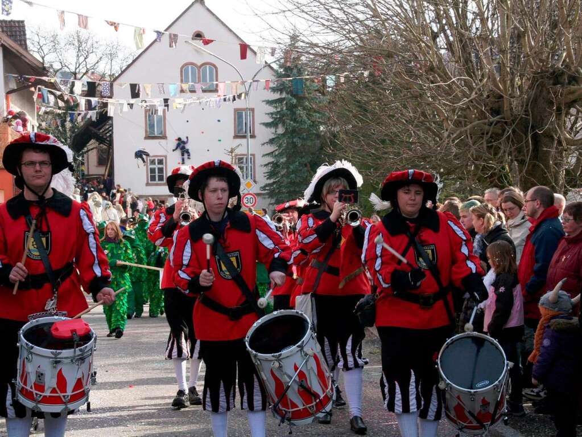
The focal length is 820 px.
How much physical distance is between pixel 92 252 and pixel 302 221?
2110mm

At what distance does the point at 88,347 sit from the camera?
4891 mm

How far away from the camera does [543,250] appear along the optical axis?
284 inches

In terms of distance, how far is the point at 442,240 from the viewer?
5.42m

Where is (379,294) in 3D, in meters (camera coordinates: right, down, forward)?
(0.59, 0.51, 5.50)

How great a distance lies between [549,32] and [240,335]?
9.05 meters

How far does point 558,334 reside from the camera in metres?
6.09

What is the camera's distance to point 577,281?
6.55 m

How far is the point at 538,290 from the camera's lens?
7168 millimetres

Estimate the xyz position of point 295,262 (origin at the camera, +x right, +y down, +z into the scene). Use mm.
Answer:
(37, 357, 6691)

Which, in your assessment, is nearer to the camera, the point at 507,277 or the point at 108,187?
the point at 507,277

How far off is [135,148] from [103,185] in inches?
131

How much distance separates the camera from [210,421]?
7.10 meters

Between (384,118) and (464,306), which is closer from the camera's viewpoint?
(464,306)

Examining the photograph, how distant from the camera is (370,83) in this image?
47.2 ft

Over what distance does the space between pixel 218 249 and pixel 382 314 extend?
1176mm

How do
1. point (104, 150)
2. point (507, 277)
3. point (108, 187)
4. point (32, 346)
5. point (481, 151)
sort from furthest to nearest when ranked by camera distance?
point (104, 150)
point (108, 187)
point (481, 151)
point (507, 277)
point (32, 346)

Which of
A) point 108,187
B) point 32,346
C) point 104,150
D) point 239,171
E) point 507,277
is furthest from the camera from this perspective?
point 104,150

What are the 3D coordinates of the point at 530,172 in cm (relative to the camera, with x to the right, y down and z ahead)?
(393, -76, 1347)

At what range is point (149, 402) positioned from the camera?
802 centimetres

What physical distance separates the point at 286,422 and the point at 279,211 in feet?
18.9

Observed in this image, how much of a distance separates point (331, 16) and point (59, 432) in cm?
984
